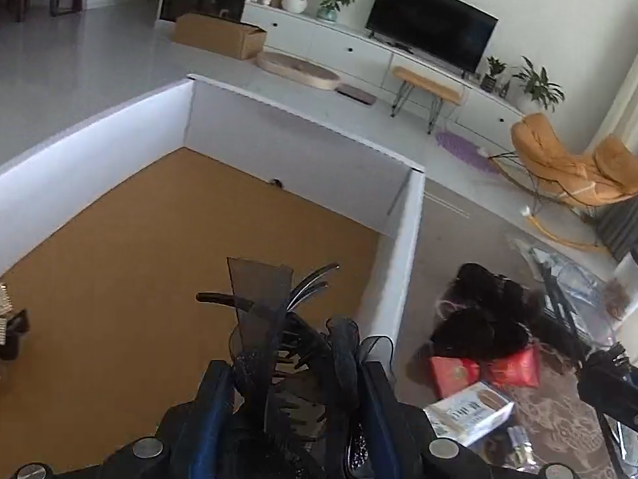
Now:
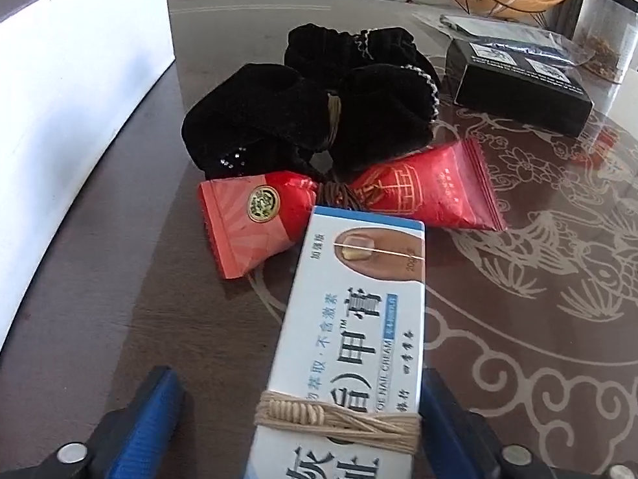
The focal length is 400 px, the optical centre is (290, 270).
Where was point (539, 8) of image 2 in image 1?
[595, 203]
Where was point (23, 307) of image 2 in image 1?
hidden
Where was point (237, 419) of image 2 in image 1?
hidden
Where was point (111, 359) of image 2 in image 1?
hidden
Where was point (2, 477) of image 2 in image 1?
on the gripper
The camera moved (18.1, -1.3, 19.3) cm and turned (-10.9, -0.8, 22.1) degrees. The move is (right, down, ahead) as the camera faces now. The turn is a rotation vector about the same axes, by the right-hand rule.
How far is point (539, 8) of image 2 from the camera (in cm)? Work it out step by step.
Match in image 1: (595, 203)
Lens distortion: too large to triangulate
Estimated depth ≈ 131.5 cm
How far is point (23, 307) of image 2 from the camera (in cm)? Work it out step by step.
Match in image 1: hidden, so can't triangulate
Estimated depth ≈ 14.2 cm
